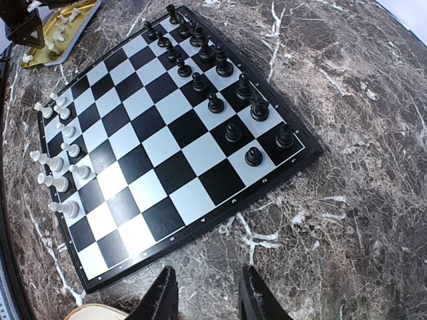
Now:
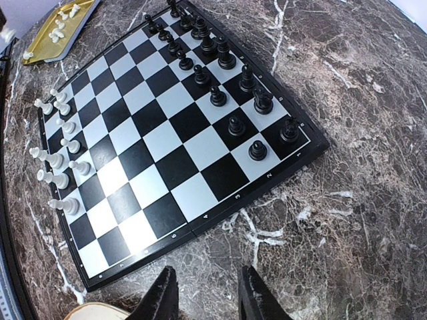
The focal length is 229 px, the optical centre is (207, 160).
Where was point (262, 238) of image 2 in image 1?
[258, 241]
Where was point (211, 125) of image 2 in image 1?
[208, 131]
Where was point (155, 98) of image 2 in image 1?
[154, 104]
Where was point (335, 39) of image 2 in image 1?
[330, 47]
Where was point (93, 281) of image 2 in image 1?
[92, 282]
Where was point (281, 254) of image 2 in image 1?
[276, 256]
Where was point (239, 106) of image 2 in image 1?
[236, 113]
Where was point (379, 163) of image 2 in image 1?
[372, 168]
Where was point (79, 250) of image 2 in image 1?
[78, 252]
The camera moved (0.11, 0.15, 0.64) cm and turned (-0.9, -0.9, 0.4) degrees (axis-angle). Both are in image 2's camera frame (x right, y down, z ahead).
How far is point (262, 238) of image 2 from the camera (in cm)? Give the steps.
Match in image 1: (258, 241)
Lens distortion: too large to triangulate
Depth by eye ≈ 18.9 cm
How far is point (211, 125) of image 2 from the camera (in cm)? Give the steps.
Match in image 1: (208, 131)
Lens distortion: small
Corrected for the turn = (208, 131) rotated by (0.9, 0.9, -0.4) degrees = (211, 127)
Disparity in y = 127 - 125 = 2 px, too small to triangulate
Depth by eye ≈ 20.9 cm
